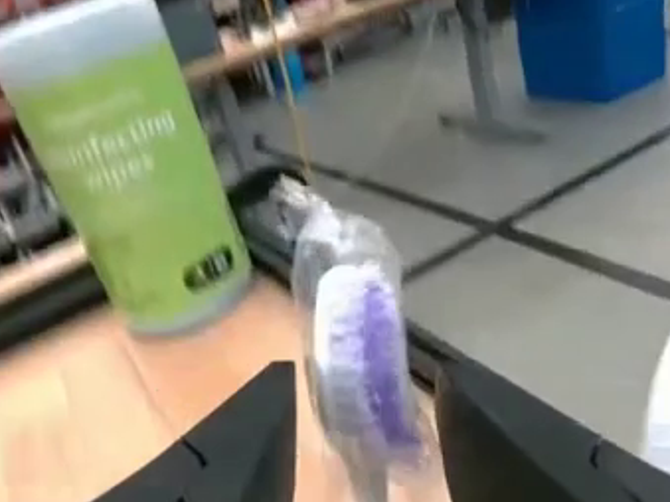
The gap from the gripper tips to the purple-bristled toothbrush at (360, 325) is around 0.010 metres.
